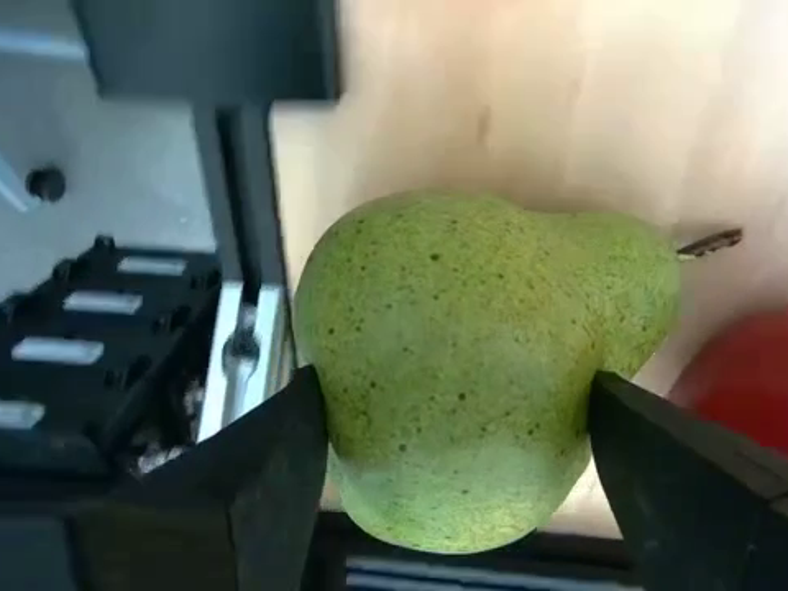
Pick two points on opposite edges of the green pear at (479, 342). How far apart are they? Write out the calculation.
Physical size ≈ 6.9 cm
Edges: (450, 551), (500, 199)
Size in the image = sqrt((500 - 450)^2 + (551 - 199)^2) = 356 px
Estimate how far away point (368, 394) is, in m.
0.09
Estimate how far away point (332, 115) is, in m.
0.12
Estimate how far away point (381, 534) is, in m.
0.10
